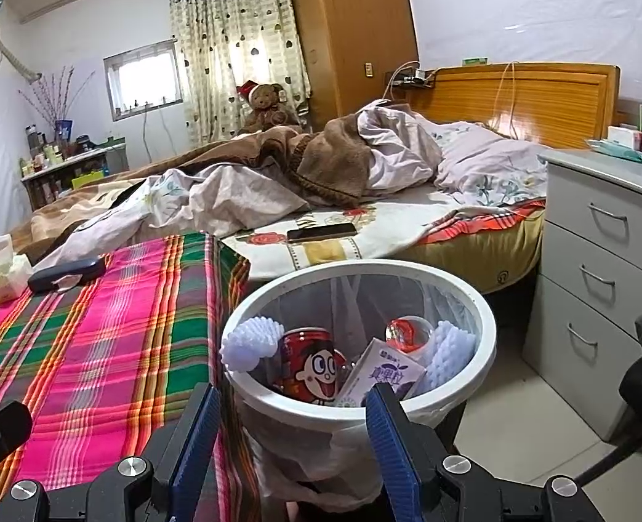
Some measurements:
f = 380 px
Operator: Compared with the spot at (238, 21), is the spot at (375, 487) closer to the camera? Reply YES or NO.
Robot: YES.
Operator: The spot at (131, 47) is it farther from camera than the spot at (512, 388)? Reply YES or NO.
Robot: YES.
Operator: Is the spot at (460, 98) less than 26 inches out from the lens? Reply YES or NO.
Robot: NO.
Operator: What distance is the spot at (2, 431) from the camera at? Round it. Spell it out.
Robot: Four inches.
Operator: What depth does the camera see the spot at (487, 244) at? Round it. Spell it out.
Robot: Thirty-two inches.
